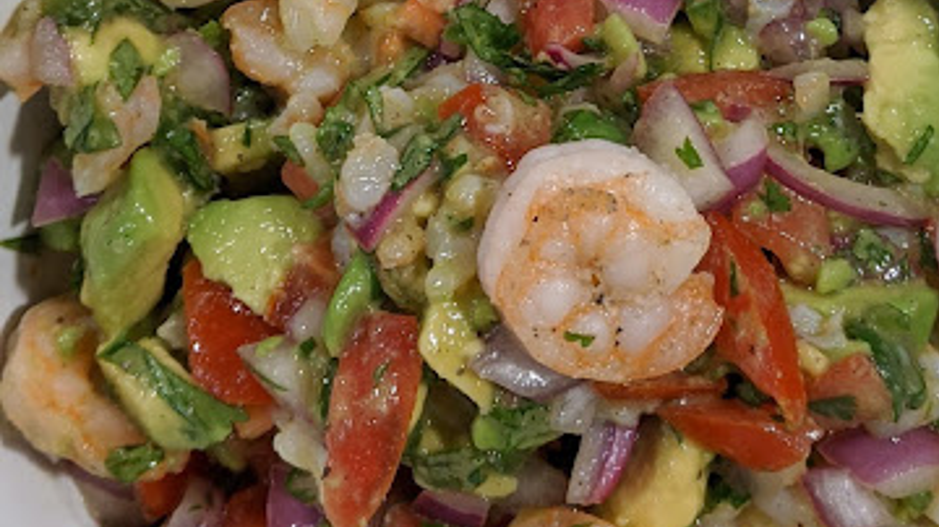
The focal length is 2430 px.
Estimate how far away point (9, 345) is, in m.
0.34
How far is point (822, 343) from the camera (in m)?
0.33
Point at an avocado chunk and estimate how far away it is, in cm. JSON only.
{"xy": [927, 82], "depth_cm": 34.2}
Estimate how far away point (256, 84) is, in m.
0.35
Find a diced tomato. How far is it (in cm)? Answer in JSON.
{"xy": [369, 421], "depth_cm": 32.1}
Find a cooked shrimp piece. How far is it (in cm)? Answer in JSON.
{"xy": [598, 264], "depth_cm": 31.6}
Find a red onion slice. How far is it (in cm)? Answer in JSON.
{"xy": [843, 191], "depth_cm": 33.5}
